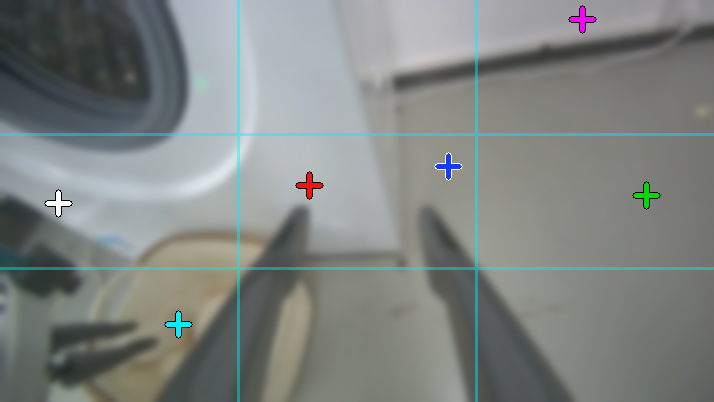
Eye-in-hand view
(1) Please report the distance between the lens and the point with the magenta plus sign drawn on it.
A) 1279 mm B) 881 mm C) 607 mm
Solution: C)
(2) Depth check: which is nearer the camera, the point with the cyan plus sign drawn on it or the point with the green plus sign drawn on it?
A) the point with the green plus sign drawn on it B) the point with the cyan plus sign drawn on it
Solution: B)
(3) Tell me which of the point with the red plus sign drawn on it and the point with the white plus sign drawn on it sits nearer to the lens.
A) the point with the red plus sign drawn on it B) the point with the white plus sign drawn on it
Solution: A)
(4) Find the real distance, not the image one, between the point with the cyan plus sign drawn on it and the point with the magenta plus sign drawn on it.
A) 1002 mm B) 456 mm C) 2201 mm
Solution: A)
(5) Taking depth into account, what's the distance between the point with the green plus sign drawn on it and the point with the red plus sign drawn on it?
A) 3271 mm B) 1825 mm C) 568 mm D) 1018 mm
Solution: C)
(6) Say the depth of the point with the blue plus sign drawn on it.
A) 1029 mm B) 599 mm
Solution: B)
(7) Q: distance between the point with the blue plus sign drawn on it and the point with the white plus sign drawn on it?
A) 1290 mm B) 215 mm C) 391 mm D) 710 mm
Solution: D)
